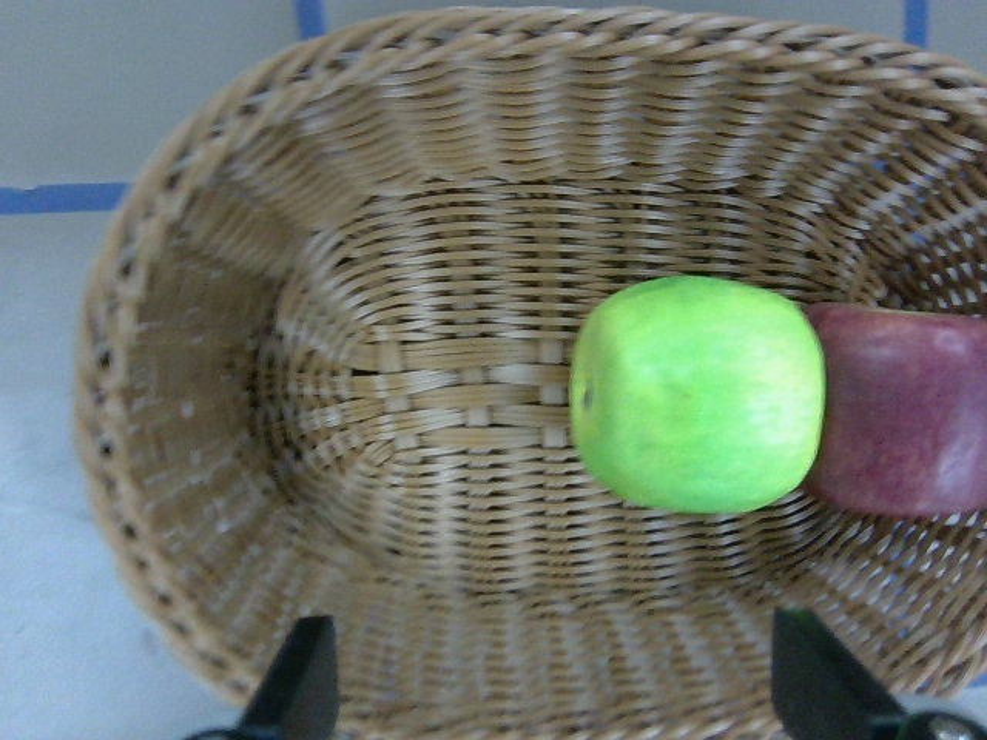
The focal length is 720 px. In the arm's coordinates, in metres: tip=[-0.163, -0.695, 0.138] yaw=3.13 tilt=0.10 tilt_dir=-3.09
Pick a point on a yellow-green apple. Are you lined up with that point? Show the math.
Yellow-green apple: pixel (697, 381)
Spot straight below the gripper: (495, 483)
Offset right in the picture ≈ 0.053 m
Offset up in the picture ≈ 0.047 m
Picture right, in the arm's axes = (cos(yaw), sin(yaw)) = (cos(3.13), sin(3.13)) = (-1.000, 0.012)
Picture up, in the arm's axes = (-sin(yaw), cos(yaw)) = (-0.012, -1.000)
Move = offset right × picture right + offset up × picture up = 0.053 × (-1.000, 0.012) + 0.047 × (-0.012, -1.000) = (-0.054, -0.046) m
New position = tip + move = (-0.163, -0.695) + (-0.054, -0.046) = (-0.217, -0.741) m
Distance to move = √((-0.054)² + (-0.046)²) = 0.071 m
Lined up (within 0.02 m)? 0.071 ≥ 0.02, so no
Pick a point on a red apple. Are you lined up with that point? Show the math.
Red apple: pixel (902, 447)
Spot straight below the gripper: (495, 483)
Offset right in the picture ≈ 0.127 m
Offset up in the picture ≈ 0.021 m
Picture right, in the arm's axes = (cos(yaw), sin(yaw)) = (cos(3.13), sin(3.13)) = (-1.000, 0.012)
Picture up, in the arm's axes = (-sin(yaw), cos(yaw)) = (-0.012, -1.000)
Move = offset right × picture right + offset up × picture up = 0.127 × (-1.000, 0.012) + 0.021 × (-0.012, -1.000) = (-0.127, -0.019) m
New position = tip + move = (-0.163, -0.695) + (-0.127, -0.019) = (-0.290, -0.714) m
Distance to move = √((-0.127)² + (-0.019)²) = 0.128 m
Lined up (within 0.02 m)? 0.128 ≥ 0.02, so no
